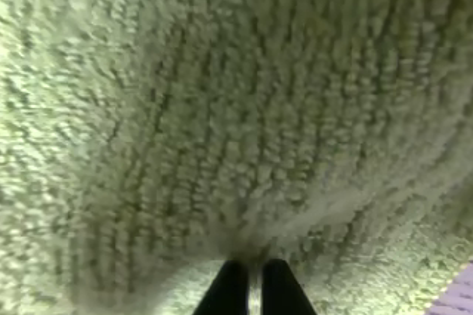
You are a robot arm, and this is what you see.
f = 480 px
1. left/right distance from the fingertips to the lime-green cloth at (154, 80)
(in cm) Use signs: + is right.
-1.5
